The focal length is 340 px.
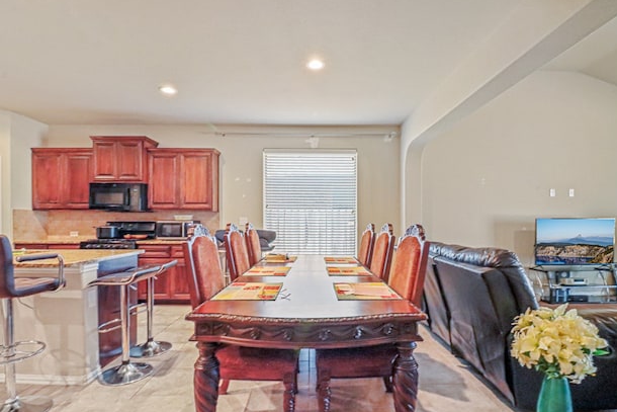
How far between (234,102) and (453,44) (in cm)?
252

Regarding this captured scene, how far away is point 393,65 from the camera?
308 cm

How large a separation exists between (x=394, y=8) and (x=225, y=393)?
9.25 ft

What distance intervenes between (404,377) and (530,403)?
1.07 metres

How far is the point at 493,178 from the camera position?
5111mm

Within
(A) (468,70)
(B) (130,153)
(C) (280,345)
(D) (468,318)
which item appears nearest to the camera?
(C) (280,345)

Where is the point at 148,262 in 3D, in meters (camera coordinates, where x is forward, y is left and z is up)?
(4.47, 2.14, -0.76)

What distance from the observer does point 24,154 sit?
4689 millimetres

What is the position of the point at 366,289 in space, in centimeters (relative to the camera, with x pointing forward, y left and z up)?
(199, -35, -49)

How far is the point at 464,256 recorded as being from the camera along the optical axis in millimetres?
2306

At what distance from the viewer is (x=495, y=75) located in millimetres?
2463

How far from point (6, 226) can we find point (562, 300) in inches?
308

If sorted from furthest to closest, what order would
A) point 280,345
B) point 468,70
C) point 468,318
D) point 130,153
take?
point 130,153 → point 468,70 → point 468,318 → point 280,345

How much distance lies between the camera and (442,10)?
2257mm

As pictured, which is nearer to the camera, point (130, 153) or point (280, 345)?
point (280, 345)

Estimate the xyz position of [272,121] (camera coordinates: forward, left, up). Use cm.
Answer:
(499, 53, 124)

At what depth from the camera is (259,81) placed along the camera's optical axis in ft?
11.4

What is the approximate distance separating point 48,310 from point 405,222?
411 cm

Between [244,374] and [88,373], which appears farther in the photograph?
[88,373]

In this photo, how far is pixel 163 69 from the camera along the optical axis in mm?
3178

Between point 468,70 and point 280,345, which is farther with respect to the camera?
point 468,70

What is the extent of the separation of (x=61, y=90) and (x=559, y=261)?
6.80 m

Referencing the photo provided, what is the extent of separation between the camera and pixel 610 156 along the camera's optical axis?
5.22 metres
